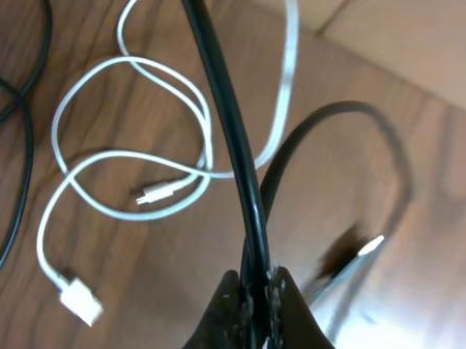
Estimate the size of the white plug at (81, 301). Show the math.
Actual size: about 2.7 cm
Endpoints: (66, 286), (97, 317)
Size in the image = sqrt((97 - 66)^2 + (317 - 286)^2) = 44 px
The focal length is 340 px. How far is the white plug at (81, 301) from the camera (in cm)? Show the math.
Depth = focal length * actual size / size in the image = 340 * 2.7 / 44 = 20.9 cm
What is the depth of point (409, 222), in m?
0.260
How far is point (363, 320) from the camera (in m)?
0.246
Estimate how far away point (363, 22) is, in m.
0.220
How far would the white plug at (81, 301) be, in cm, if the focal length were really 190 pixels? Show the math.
Depth = focal length * actual size / size in the image = 190 * 2.7 / 44 = 11.7 cm
